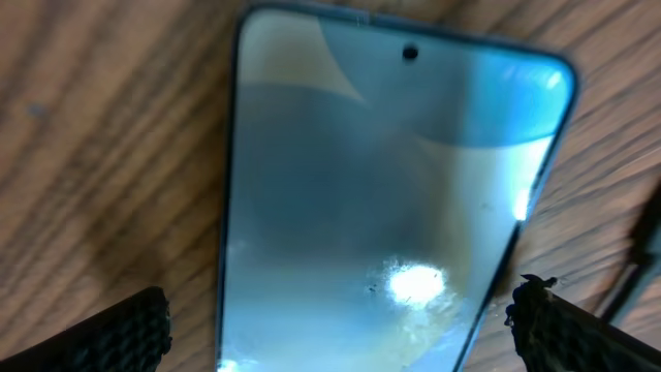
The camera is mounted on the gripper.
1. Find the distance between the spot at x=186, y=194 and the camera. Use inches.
About 3.7 inches from the camera.
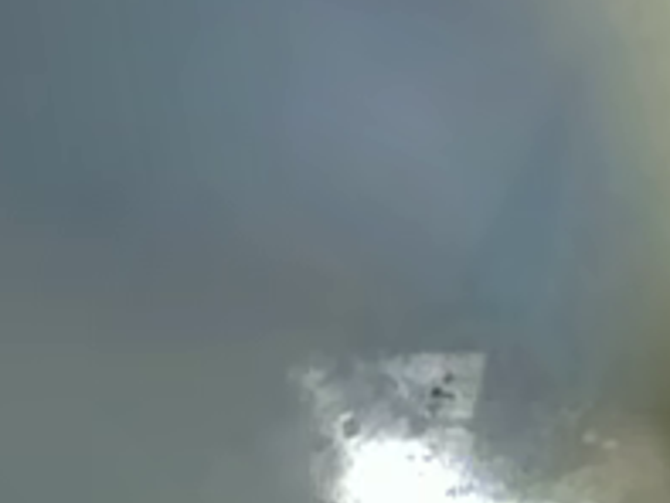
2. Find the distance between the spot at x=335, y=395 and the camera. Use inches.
About 3.2 inches from the camera.
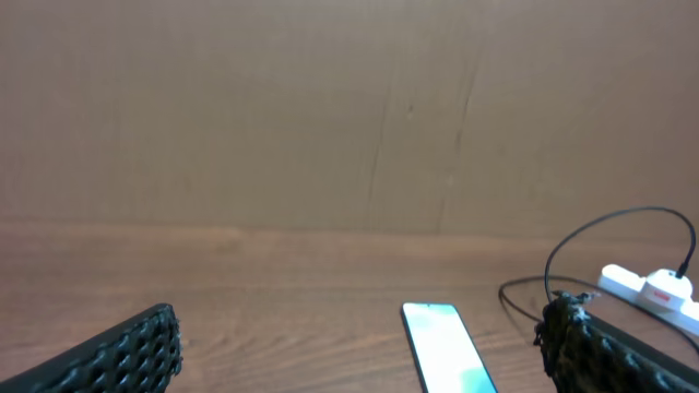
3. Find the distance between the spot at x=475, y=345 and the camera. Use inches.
About 16.9 inches from the camera.
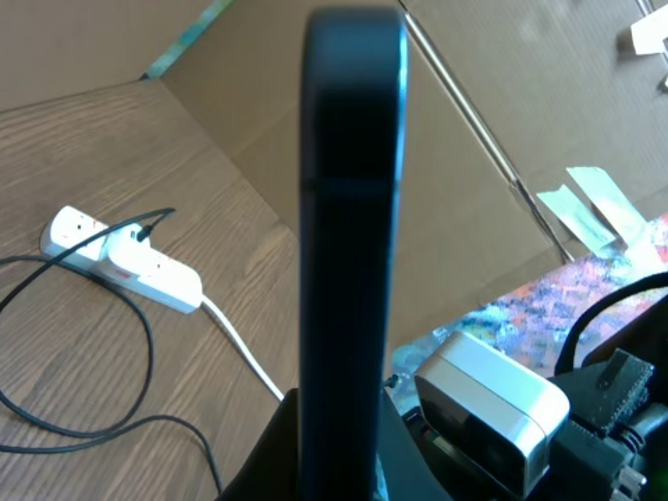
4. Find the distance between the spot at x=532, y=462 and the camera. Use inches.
About 5.5 inches from the camera.
